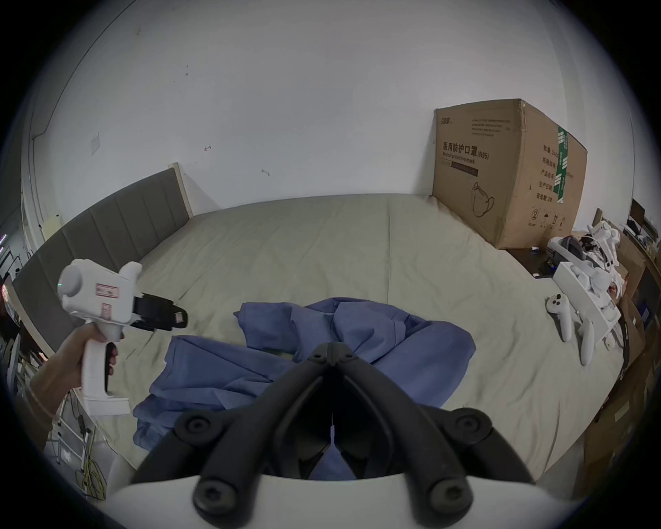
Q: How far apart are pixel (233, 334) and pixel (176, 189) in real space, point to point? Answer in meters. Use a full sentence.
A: A straight line from pixel (233, 334) to pixel (176, 189) would be 1.113 meters long.
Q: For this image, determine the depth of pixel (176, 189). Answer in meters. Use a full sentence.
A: From the lens, pixel (176, 189) is about 0.891 meters away.
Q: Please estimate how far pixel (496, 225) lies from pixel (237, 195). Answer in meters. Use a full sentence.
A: The vector from pixel (496, 225) to pixel (237, 195) has a length of 1.251 meters.
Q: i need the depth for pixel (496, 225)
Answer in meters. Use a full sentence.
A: Looking through the camera, pixel (496, 225) is about 0.489 meters away.
